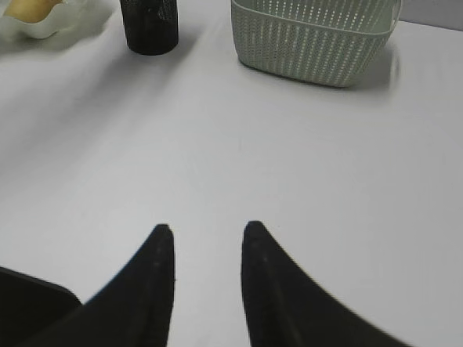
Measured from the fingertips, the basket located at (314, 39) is 16 in away.
